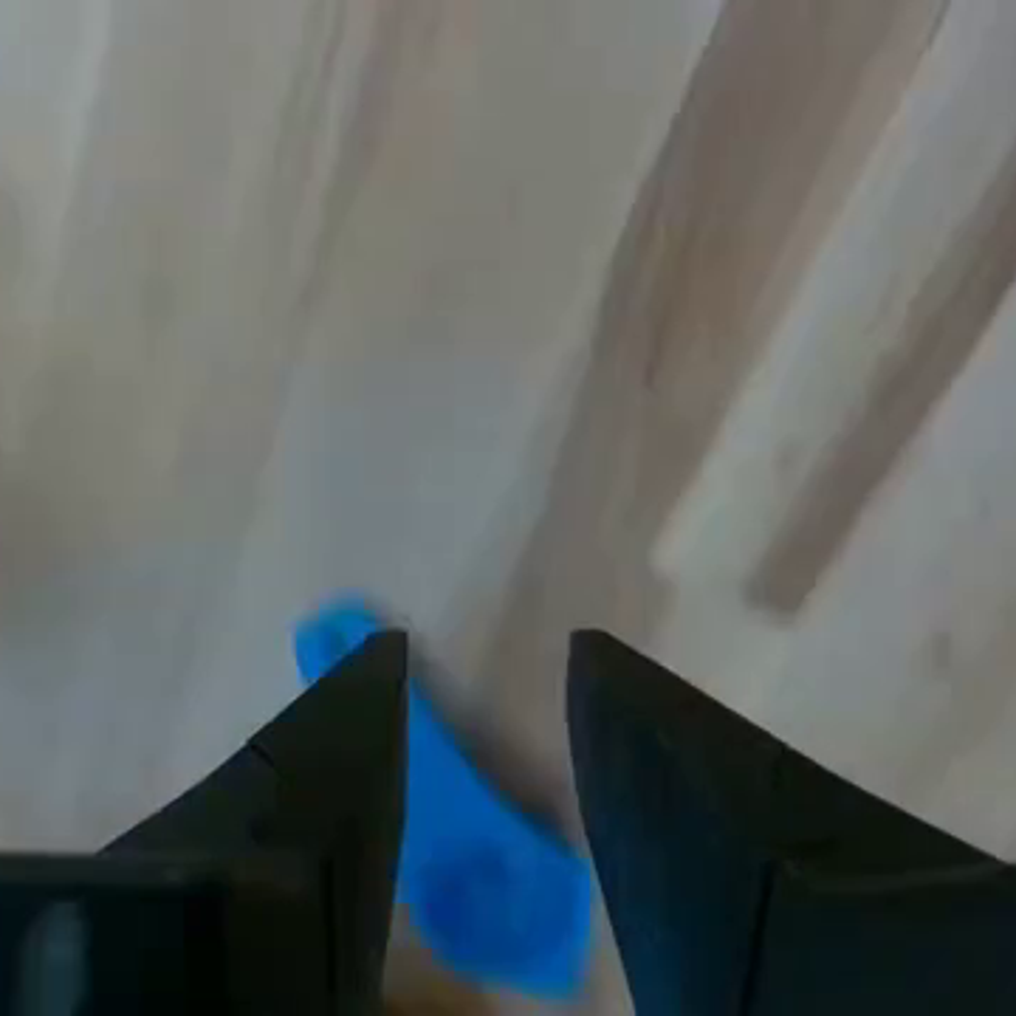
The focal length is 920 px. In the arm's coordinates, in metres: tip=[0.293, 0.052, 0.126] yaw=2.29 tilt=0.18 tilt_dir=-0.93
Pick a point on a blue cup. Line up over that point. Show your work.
Blue cup: at (484, 848)
Going straight down, the gripper lands at: (551, 416)
Gap right in the image ≈ -0.014 m
Gap up in the image ≈ -0.125 m
Image right, in the arm's axes = (cos(yaw), sin(yaw)) = (cos(2.29), sin(2.29)) = (-0.659, 0.752)
Image up, in the arm's axes = (-sin(yaw), cos(yaw)) = (-0.752, -0.659)
Move = gap right × image right + gap up × image up = -0.014 × (-0.659, 0.752) + (-0.125) × (-0.752, -0.659) = (0.103, 0.072) m
Target = tip + move = (0.293, 0.052) + (0.103, 0.072) = (0.396, 0.124) m
Distance to move = √(0.103² + 0.072²) = 0.126 m
Lined up before moving (within 0.02 m)? 0.126 ≥ 0.02, so no
